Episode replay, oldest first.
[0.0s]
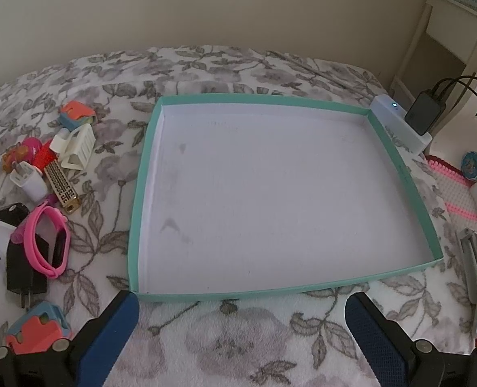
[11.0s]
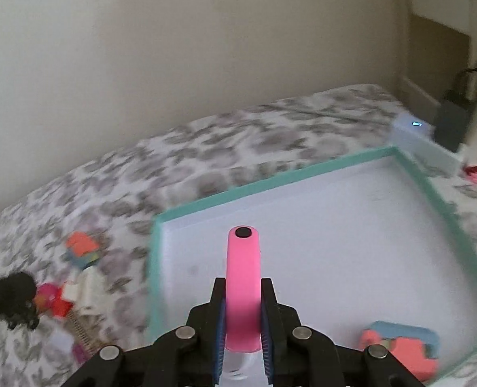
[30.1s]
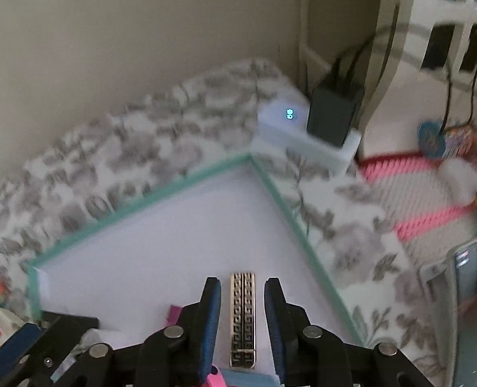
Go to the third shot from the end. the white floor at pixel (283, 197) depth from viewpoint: 24 cm
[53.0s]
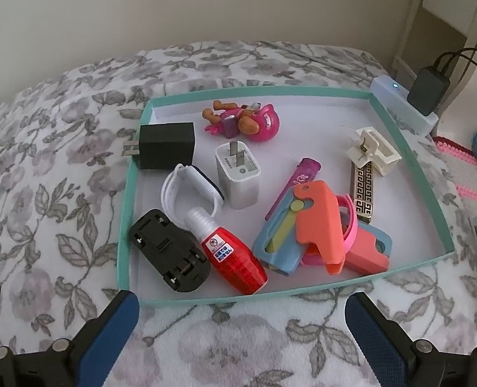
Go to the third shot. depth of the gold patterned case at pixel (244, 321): 17 cm
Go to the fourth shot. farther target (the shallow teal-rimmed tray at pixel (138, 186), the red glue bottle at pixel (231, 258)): The shallow teal-rimmed tray
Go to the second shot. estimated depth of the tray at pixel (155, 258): 23 cm
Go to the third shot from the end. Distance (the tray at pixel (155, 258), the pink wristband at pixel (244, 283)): 16 cm
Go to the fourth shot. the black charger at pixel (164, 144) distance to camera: 21 cm
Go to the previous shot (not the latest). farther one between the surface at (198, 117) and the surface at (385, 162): The surface at (198, 117)
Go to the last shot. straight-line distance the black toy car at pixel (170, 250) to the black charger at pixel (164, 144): 9 cm
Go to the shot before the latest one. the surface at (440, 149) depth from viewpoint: 24 cm
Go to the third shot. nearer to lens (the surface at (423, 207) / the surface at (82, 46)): The surface at (423, 207)
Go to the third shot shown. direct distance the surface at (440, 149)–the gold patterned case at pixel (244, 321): 30 cm
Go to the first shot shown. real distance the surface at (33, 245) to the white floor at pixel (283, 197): 23 cm
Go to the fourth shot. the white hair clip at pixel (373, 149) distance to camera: 21 cm
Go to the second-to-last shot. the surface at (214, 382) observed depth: 14 cm
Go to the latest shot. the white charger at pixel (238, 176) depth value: 19 cm
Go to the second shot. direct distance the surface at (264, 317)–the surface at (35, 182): 75 cm
